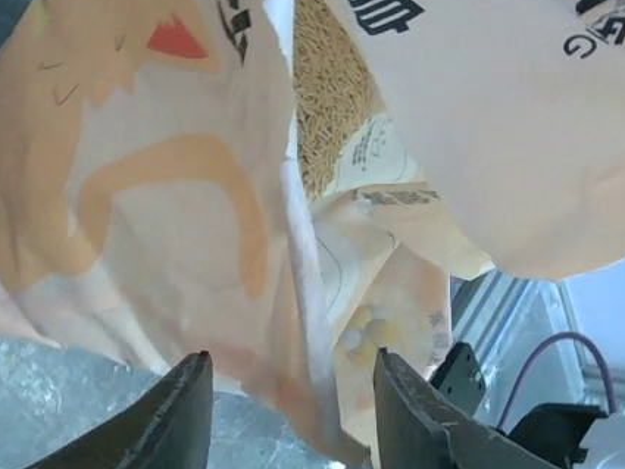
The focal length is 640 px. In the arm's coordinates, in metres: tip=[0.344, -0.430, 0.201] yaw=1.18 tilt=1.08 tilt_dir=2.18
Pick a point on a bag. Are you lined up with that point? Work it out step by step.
Bag: at (119, 233)
Spot straight below the gripper: (293, 364)
Error right in the picture: about -0.003 m
Error up in the picture: about 0.032 m
Picture right, in the arm's axes = (cos(yaw), sin(yaw)) = (cos(1.18), sin(1.18)) = (0.381, 0.925)
Picture up, in the arm's axes = (-sin(yaw), cos(yaw)) = (-0.925, 0.381)
Move = error right * picture right + error up * picture up = -0.003 * (0.381, 0.925) + 0.032 * (-0.925, 0.381) = (-0.031, 0.009) m
Target = tip + move = (0.344, -0.430) + (-0.031, 0.009) = (0.313, -0.421) m
Length of the move = sqrt((-0.031)^2 + 0.009^2) = 0.032 m
Lined up (within 0.02 m)? 0.032 >= 0.02, so no
